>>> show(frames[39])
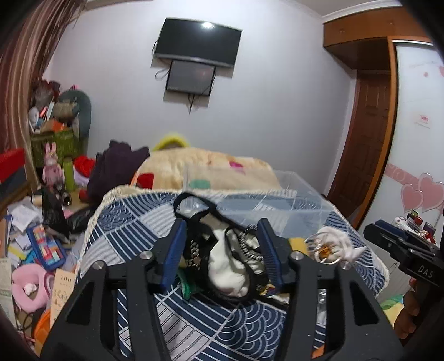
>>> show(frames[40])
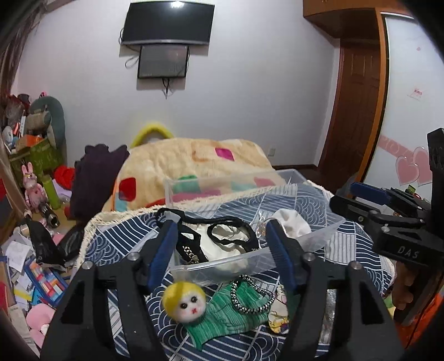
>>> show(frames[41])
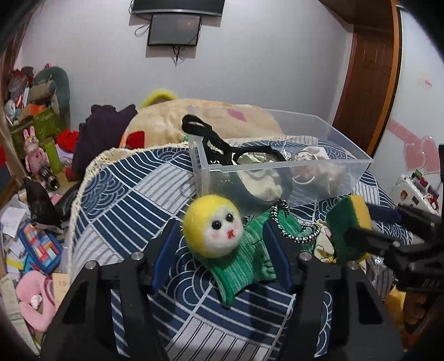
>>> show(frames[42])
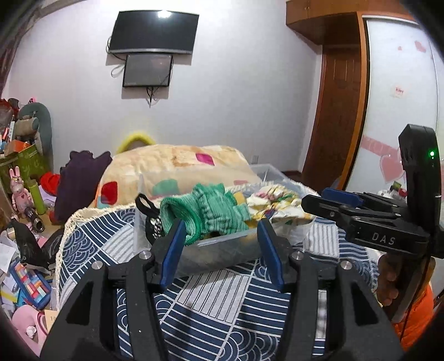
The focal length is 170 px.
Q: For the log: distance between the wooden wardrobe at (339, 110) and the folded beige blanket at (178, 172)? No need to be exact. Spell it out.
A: two thousand two hundred nineteen millimetres
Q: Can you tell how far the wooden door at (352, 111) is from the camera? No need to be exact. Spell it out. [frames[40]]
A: one thousand five hundred twenty-six millimetres
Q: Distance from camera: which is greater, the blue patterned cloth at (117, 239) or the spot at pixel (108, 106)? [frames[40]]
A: the spot at pixel (108, 106)
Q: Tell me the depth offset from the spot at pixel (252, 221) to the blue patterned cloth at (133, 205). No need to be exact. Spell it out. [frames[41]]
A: thirty-eight millimetres
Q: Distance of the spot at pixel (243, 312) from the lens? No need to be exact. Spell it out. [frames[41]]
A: one hundred nine millimetres
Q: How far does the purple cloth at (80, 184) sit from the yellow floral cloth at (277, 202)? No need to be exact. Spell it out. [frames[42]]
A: six hundred seventy-one millimetres
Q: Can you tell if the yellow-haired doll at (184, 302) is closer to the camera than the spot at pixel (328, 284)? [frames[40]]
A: no
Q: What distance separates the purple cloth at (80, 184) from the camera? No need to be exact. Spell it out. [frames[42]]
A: four hundred eighty-four millimetres
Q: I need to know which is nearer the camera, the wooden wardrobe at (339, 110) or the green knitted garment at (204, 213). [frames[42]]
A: the green knitted garment
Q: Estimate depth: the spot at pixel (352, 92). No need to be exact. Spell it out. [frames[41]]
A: one thousand four hundred ninety millimetres
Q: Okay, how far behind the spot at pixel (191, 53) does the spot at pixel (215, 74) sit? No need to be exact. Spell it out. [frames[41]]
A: one hundred seventy-five millimetres
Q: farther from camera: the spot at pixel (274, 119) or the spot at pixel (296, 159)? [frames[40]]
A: the spot at pixel (296, 159)
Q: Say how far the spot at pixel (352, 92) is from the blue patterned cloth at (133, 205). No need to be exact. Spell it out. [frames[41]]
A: two thousand four hundred seventy-eight millimetres
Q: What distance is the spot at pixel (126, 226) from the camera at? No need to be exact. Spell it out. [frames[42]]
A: two hundred fifty-seven millimetres
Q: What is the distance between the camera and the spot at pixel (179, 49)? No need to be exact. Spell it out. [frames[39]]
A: one thousand one hundred thirty-eight millimetres
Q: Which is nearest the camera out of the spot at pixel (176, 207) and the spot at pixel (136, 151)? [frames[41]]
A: the spot at pixel (176, 207)
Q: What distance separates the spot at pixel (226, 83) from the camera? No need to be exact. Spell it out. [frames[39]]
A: one thousand four hundred thirteen millimetres
